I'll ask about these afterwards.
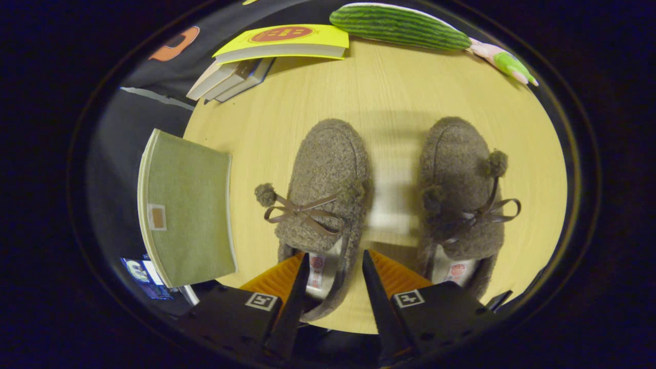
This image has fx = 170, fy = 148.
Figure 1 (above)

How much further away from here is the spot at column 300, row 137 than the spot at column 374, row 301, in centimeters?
15.7 cm

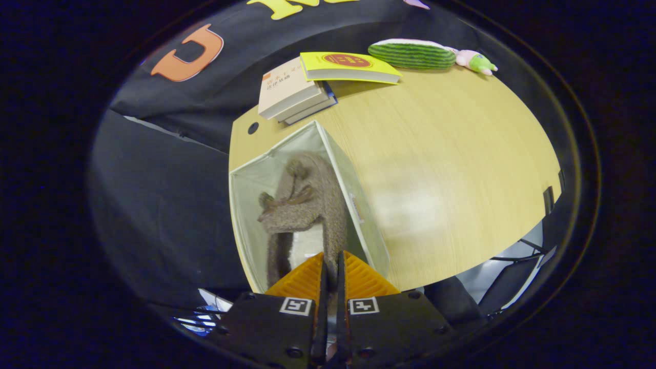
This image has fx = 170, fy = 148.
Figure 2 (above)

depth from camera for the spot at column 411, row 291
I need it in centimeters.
6.8 cm

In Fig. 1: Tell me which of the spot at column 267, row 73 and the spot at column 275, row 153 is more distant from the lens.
the spot at column 267, row 73

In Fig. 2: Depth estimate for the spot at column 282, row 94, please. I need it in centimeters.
34.3 cm

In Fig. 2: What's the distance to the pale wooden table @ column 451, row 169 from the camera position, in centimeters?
28.6 cm

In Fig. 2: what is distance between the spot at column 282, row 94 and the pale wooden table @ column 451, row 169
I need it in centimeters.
44.1 cm

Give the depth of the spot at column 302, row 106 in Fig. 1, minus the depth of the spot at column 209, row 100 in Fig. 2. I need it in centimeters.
-24.8 cm

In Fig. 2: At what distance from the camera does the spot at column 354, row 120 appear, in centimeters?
39.7 cm

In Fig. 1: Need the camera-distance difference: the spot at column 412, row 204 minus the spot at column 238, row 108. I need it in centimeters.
-13.4 cm

